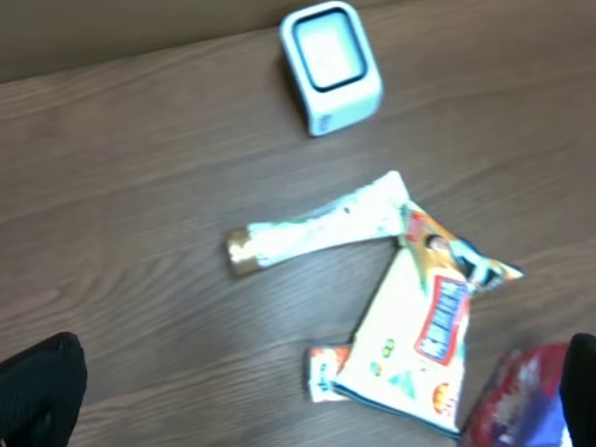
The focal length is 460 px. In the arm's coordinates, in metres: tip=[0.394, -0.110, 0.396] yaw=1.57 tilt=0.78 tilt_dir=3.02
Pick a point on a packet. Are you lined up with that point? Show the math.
Packet: pixel (402, 371)
Going straight down, the gripper lands at: (265, 350)
Error right in the image ≈ 0.132 m
Error up in the image ≈ -0.018 m
Image right, in the arm's axes = (cos(yaw), sin(yaw)) = (cos(1.57), sin(1.57)) = (0.001, 1.000)
Image up, in the arm's axes = (-sin(yaw), cos(yaw)) = (-1.000, 0.001)
Move = error right × image right + error up × image up = 0.132 × (0.001, 1.000) + (-0.018) × (-1.000, 0.001) = (0.018, 0.132) m
New position = tip + move = (0.394, -0.110) + (0.018, 0.132) = (0.412, 0.022) m
Distance to move = √(0.018² + 0.132²) = 0.133 m
Lined up (within 0.02 m)? 0.133 ≥ 0.02, so no
